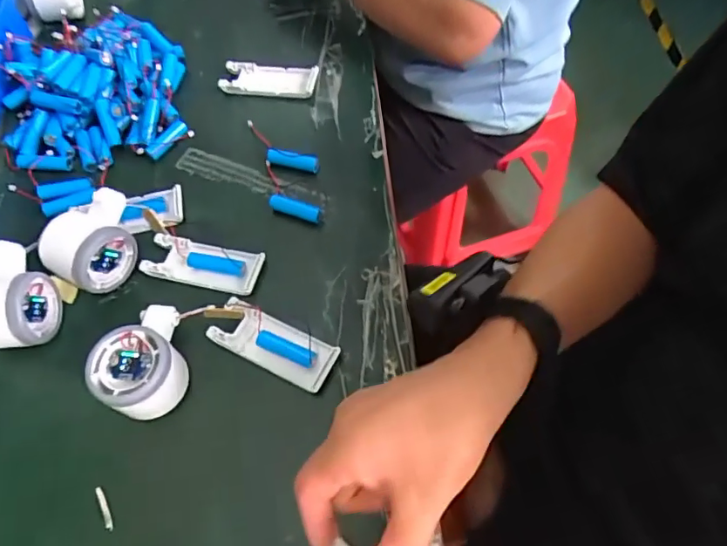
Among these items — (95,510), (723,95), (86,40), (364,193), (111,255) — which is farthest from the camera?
(86,40)

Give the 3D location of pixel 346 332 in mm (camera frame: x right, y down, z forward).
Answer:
(-14, 49, 430)

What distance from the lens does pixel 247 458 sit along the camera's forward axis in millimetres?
396

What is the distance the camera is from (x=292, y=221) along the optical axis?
0.48m

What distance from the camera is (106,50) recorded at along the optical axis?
0.57 meters

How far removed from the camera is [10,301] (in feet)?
1.32

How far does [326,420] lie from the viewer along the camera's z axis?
1.318 feet

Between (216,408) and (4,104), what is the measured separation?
429mm

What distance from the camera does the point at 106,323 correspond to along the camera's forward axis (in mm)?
452

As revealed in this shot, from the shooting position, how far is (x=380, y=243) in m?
0.47

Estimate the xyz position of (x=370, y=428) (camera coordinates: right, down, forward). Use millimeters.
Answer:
(4, 83, 280)

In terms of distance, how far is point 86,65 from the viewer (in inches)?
21.99

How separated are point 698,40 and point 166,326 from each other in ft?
7.55

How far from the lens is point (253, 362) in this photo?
0.42m

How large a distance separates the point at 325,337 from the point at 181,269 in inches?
5.69

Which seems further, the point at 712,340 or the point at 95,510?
the point at 95,510

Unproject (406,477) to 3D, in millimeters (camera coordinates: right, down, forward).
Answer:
(23, 107, 273)

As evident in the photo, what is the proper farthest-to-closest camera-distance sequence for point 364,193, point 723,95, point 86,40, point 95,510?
point 86,40
point 364,193
point 95,510
point 723,95

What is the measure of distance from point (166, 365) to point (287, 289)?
0.12 metres

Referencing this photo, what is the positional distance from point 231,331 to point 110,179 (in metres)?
0.24

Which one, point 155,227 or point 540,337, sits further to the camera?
point 155,227

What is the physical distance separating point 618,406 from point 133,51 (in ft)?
1.98

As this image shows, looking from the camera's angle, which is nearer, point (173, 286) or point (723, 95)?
point (723, 95)
